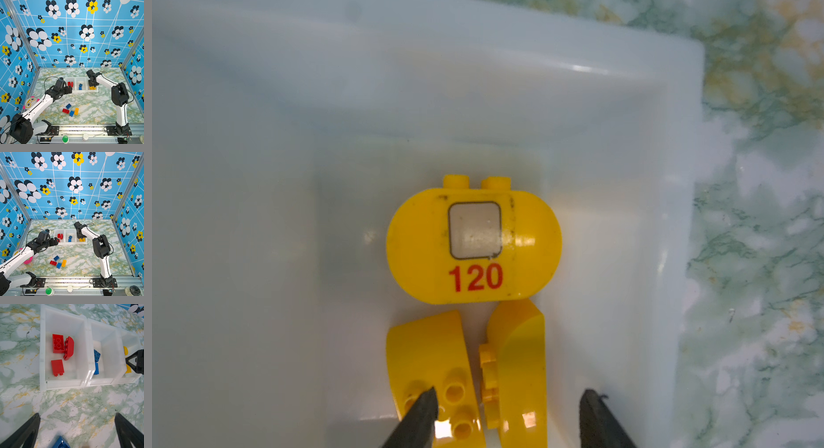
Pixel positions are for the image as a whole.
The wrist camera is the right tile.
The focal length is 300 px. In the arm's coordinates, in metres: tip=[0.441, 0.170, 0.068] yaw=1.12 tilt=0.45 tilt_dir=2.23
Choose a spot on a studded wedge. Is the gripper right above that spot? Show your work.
Studded wedge: pixel (426, 347)
Spot straight below the gripper: (490, 371)
Error right in the image ≈ -0.025 m
Error up in the image ≈ 0.006 m
Image right, in the arm's axes = (cos(yaw), sin(yaw)) = (cos(1.12), sin(1.12)) = (0.436, 0.900)
Image up, in the arm's axes = (-sin(yaw), cos(yaw)) = (-0.900, 0.436)
Move = error right × image right + error up × image up = -0.025 × (0.436, 0.900) + 0.006 × (-0.900, 0.436) = (-0.016, -0.020) m
Target = tip + move = (0.441, 0.170) + (-0.016, -0.020) = (0.425, 0.150) m
Distance to move = √((-0.016)² + (-0.020)²) = 0.026 m
Lined up (within 0.02 m)? 0.026 ≥ 0.02, so no
